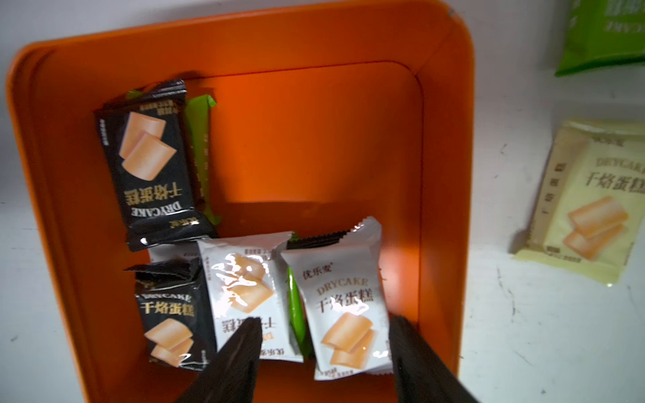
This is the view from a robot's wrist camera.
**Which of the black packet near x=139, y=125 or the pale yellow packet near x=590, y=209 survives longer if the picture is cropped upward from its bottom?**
the black packet

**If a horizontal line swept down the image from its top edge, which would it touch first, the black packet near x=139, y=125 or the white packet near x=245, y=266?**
the black packet

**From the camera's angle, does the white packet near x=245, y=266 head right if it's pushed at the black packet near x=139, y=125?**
no

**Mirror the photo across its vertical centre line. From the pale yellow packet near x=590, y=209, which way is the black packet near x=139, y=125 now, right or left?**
right

